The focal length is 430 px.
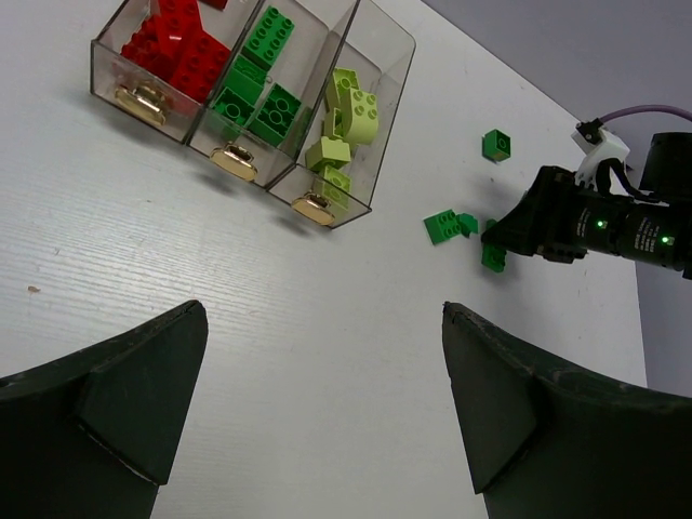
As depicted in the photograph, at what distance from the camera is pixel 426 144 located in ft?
1.724

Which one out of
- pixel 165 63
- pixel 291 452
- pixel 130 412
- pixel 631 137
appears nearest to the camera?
pixel 130 412

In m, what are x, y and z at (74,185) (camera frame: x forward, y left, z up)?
(0.313, 0.196, 0.058)

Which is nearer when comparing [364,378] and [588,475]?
[588,475]

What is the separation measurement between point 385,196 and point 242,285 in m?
0.196

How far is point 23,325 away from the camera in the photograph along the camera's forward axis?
0.280 metres

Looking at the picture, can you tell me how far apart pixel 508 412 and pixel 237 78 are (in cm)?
35.7

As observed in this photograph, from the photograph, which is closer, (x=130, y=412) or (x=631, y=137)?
(x=130, y=412)

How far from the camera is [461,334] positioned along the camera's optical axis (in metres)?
0.125

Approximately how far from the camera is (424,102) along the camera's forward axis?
540 millimetres

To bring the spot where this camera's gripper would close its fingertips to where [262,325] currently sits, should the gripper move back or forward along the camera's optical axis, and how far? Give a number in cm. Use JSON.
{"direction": "forward", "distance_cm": 21.8}

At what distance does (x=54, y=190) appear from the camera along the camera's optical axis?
0.305 metres

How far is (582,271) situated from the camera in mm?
657

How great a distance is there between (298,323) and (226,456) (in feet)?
0.404

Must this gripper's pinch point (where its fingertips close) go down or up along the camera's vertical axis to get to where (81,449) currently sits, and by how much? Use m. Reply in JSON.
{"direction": "down", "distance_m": 0.018}

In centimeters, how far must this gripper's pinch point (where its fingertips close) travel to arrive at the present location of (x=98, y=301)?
23.1

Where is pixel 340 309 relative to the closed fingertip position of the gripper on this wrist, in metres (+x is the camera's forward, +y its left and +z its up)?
(0.263, -0.008, -0.028)

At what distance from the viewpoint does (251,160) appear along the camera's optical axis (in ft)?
1.145

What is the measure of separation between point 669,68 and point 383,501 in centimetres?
72.5

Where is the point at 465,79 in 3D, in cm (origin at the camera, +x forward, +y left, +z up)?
(59.5, -18.0, 26.0)

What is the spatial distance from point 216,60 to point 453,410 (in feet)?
1.354

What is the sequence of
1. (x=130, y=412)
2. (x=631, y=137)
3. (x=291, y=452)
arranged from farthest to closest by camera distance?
(x=631, y=137) → (x=291, y=452) → (x=130, y=412)

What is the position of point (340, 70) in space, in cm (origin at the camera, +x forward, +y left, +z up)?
(44.2, -0.2, 20.2)

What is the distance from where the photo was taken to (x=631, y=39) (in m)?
0.592

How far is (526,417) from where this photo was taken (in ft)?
0.267

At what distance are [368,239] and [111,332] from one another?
9.96 inches

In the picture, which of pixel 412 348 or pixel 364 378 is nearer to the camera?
pixel 364 378
